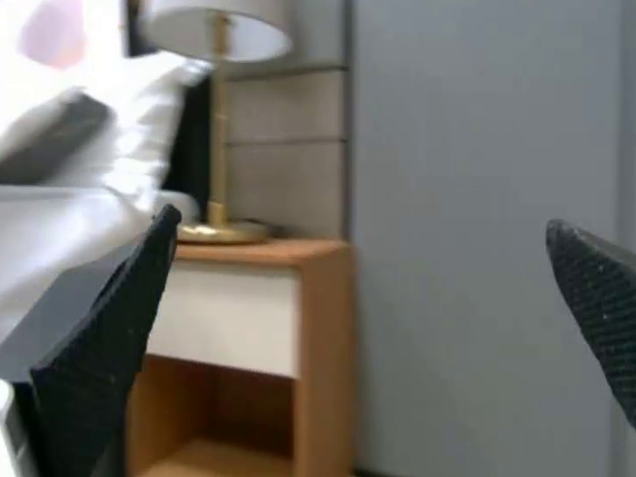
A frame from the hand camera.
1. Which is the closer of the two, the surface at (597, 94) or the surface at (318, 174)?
The surface at (597, 94)
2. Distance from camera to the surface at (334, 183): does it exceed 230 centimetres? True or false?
False
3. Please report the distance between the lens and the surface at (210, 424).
109.0 centimetres
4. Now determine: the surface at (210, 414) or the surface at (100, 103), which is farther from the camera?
The surface at (210, 414)
